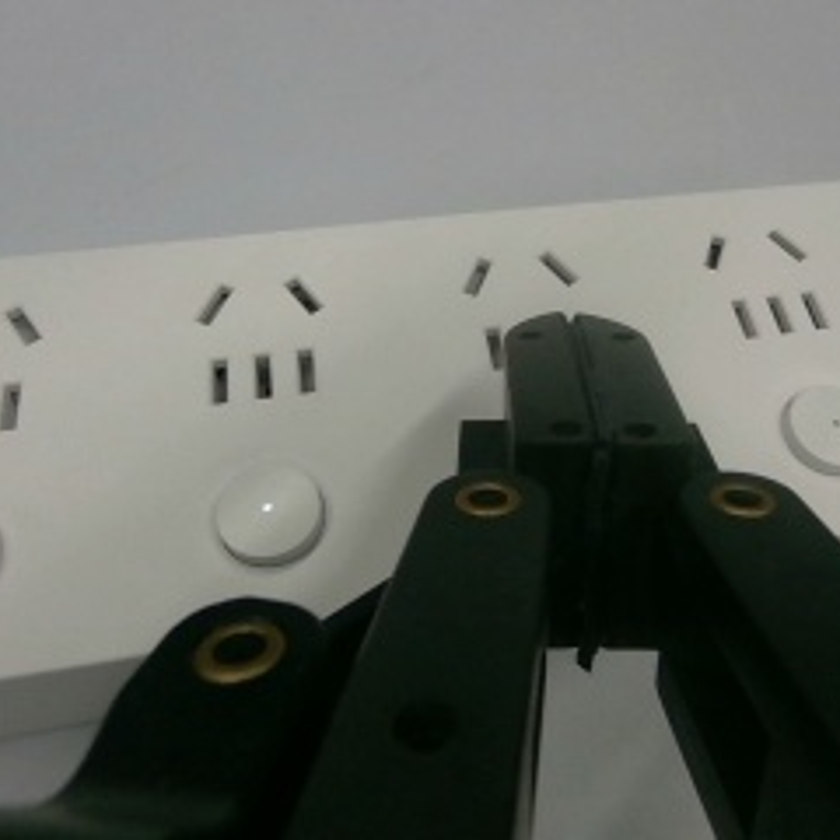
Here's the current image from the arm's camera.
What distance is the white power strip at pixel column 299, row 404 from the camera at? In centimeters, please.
It's about 11.4 centimeters away.

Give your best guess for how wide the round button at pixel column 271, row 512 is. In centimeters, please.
Something like 1.5 centimeters.

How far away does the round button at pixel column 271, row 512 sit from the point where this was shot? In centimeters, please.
About 10.4 centimeters.

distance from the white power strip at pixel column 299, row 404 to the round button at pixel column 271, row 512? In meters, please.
I'd say 0.018 meters.

